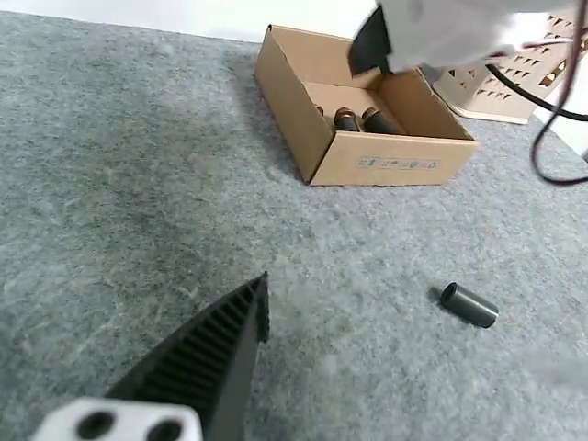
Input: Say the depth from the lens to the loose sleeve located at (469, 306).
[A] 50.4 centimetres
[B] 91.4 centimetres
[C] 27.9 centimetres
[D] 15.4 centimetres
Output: C
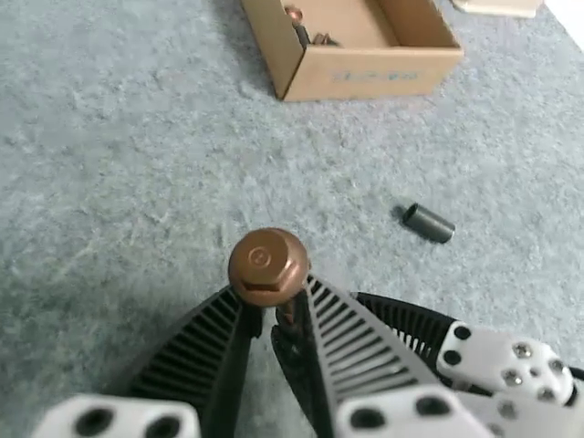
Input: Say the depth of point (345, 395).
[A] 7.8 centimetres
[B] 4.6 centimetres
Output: A
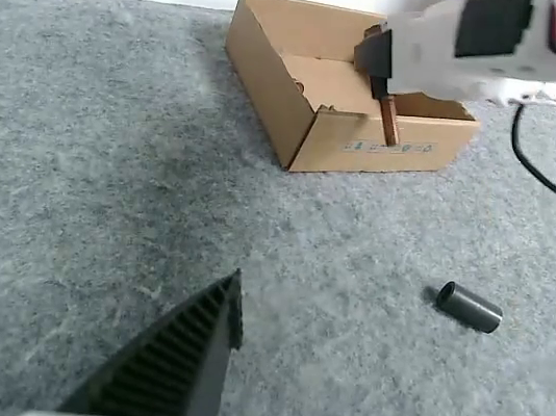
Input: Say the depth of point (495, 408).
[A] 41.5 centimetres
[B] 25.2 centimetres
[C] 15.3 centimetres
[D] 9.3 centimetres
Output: B
